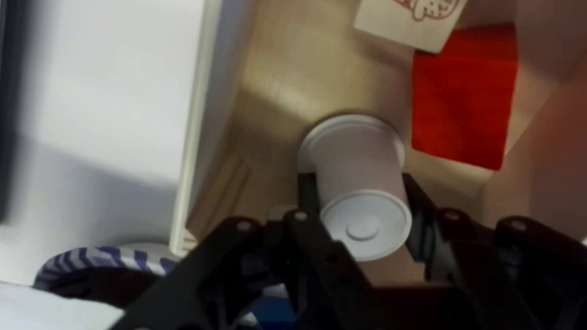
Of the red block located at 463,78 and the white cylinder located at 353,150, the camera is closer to the red block.
